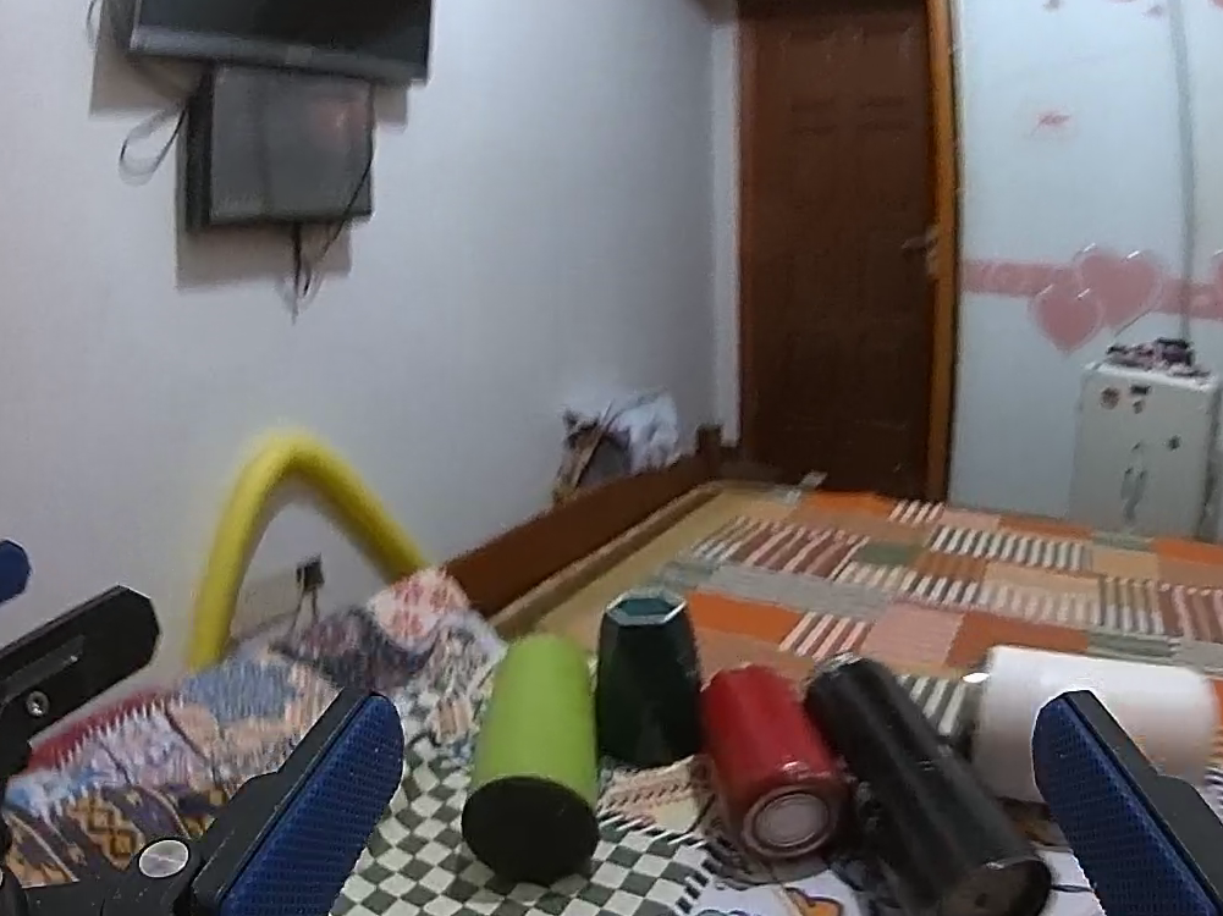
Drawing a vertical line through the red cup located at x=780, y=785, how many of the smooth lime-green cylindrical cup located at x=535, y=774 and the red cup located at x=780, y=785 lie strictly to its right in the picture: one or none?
none
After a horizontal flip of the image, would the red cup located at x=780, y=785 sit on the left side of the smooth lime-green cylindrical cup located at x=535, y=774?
yes
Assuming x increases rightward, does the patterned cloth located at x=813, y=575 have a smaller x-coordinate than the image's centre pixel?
no
